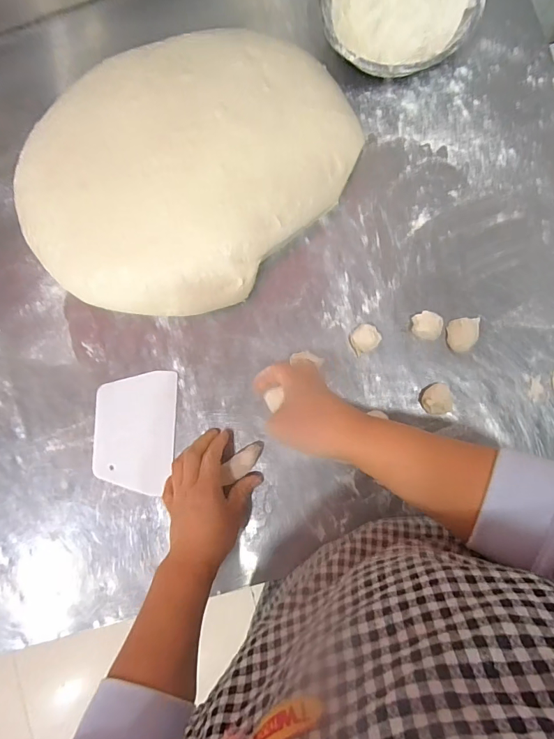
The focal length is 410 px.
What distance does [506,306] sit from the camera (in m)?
0.494

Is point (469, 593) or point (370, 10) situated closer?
point (469, 593)

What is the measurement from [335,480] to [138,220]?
377 mm

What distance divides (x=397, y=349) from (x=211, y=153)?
1.016 ft

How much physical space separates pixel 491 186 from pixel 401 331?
0.678 feet

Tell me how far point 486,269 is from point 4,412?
2.037ft

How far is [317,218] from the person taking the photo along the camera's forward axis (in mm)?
503

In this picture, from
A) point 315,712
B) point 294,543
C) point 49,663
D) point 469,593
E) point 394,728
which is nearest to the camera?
point 394,728

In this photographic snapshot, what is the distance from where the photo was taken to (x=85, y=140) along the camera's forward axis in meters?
0.498

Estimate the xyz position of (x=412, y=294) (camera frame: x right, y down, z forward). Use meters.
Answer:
(0.164, -0.089, 0.503)

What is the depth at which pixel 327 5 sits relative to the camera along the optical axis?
1.656 ft

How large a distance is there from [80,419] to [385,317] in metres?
0.398

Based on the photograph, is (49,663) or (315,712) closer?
(315,712)

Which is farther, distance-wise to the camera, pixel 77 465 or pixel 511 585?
pixel 77 465

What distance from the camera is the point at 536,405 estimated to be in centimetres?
47.9

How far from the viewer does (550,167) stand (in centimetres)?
50.5

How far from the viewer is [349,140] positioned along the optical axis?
1.632 ft

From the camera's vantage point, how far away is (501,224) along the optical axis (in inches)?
19.78

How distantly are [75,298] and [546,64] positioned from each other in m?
0.647

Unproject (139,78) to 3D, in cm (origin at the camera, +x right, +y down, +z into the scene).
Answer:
(-16.5, -35.0, 51.6)

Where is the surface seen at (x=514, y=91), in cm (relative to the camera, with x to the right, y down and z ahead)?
(28.8, -33.7, 51.7)

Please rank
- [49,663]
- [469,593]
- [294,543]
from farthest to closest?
[49,663], [294,543], [469,593]

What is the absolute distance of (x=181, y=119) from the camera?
1.592 feet
